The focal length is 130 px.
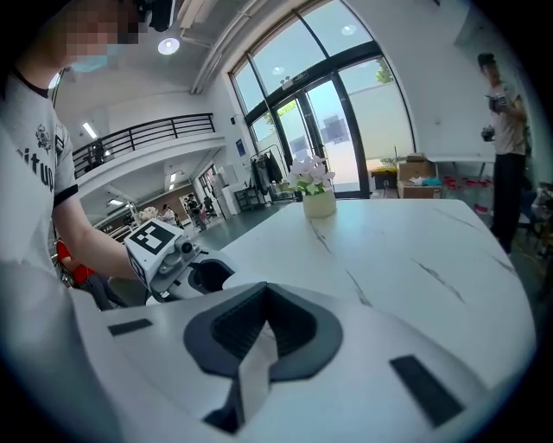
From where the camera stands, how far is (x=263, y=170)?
9.931 ft

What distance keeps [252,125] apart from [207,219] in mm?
3766

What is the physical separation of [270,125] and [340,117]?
1.664 m

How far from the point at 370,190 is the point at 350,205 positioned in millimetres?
2390

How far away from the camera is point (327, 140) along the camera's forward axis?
7.272 ft

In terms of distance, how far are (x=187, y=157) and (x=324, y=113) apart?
174.78 inches

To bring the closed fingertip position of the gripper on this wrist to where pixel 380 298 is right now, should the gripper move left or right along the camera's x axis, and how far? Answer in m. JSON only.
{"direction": "right", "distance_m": 0.154}

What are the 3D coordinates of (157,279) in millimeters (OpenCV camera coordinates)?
(-154, 81, 137)

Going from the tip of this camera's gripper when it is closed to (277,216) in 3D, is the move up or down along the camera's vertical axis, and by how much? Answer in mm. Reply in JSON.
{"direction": "up", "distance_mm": 72}

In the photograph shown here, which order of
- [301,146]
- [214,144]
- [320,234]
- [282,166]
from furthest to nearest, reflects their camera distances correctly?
[214,144]
[282,166]
[301,146]
[320,234]

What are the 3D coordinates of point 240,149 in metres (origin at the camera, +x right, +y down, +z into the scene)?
(-0.847, -2.096, 3.481)

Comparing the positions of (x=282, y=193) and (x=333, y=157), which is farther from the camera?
(x=282, y=193)

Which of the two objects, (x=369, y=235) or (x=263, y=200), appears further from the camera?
(x=263, y=200)

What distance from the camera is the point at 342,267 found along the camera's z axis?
0.204 metres

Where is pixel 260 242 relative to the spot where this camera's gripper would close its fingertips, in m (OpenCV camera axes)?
(-0.021, 0.012, 0.286)

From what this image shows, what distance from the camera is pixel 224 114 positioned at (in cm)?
318.6

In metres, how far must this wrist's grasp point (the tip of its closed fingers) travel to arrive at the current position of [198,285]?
0.111

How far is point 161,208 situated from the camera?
4.805 metres

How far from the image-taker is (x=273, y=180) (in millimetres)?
3100

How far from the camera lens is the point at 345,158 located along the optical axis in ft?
7.112

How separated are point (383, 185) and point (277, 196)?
270.5 centimetres

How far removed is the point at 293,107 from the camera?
2.267 m

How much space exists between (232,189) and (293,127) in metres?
2.657

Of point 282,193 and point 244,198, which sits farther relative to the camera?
point 244,198

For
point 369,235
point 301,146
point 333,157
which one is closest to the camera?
point 369,235

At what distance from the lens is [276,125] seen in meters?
2.677

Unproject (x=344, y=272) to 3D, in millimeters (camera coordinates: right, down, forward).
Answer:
(126, 86, 194)
